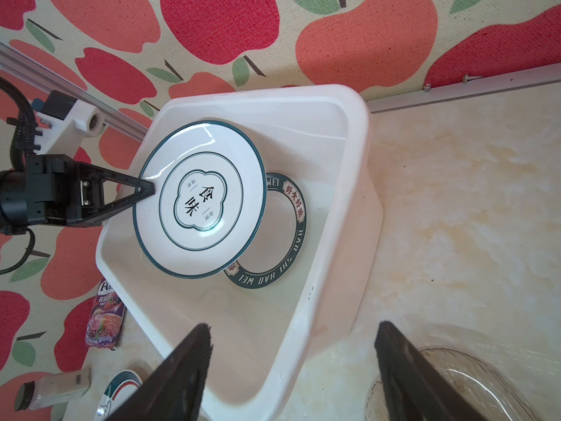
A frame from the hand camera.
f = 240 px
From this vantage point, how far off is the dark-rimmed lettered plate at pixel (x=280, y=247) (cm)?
36.5 cm
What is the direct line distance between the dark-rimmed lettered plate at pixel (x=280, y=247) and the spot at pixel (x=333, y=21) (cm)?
29.8 cm
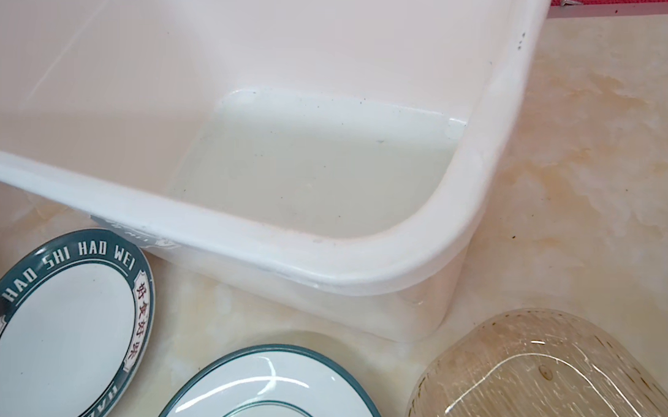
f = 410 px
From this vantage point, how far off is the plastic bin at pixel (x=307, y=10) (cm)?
34.0 cm
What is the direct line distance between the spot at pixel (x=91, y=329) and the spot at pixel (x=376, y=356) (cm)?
24.7 cm
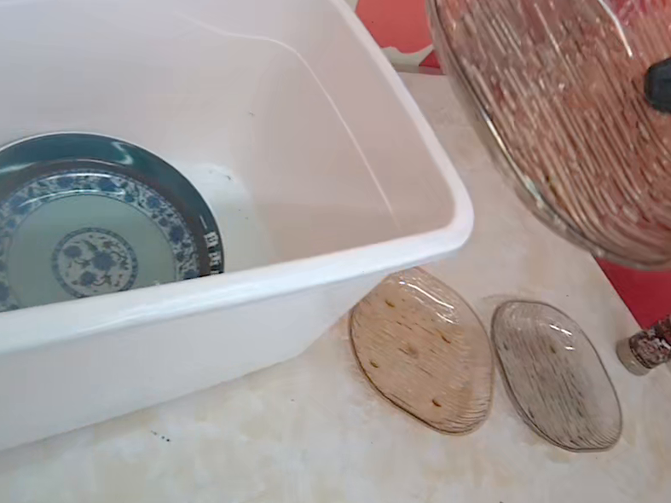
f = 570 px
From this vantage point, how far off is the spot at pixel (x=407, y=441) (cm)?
46.1 cm
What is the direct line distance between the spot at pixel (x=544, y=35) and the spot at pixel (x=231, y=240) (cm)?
30.8 cm
